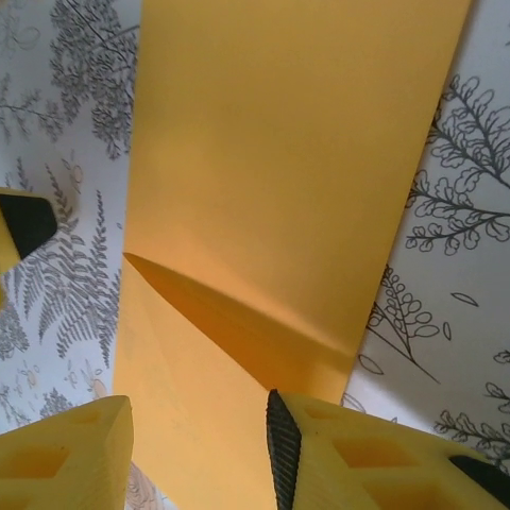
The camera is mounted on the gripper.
Vertical direction from the tool axis to the paper at pixel column 279, row 159 in wrist view: Up
the paper at pixel column 279, row 159 side relative to gripper (left/right): Right
the paper at pixel column 279, row 159 approach depth from the fingertips: 3.8 cm
